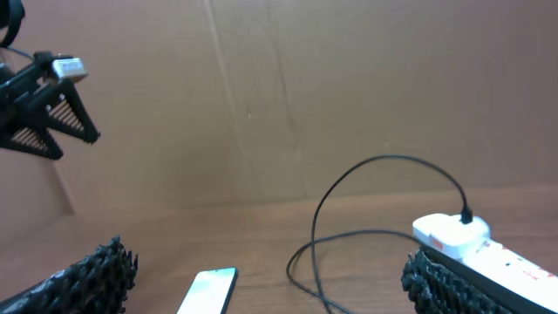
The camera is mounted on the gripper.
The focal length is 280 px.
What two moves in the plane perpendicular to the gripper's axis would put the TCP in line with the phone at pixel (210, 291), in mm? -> 105 millimetres left, 305 millimetres down.
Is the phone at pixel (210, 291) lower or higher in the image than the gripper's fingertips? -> Lower.
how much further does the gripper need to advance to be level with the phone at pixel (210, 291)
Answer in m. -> About 0.241 metres.
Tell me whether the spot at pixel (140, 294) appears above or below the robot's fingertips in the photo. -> Below.
